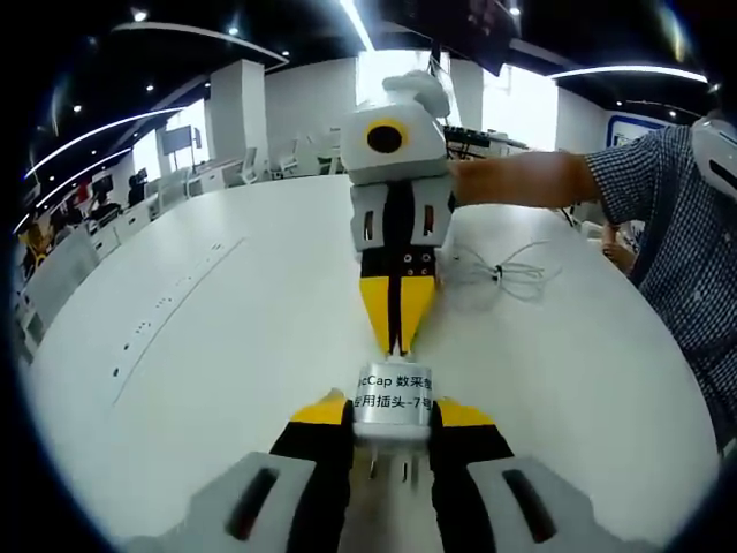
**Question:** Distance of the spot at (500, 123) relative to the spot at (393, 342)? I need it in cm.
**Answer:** That's roughly 453.5 centimetres.

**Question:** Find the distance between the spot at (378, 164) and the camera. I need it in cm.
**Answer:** Depth: 16.0 centimetres.

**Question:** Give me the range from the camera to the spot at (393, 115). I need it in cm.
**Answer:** 13.0 centimetres.

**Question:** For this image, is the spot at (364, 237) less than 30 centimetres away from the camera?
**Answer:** yes

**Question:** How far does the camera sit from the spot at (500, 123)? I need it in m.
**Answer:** Roughly 3.150 metres from the viewpoint.

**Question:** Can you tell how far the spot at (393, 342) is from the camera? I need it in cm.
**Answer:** 15.5 centimetres from the camera.

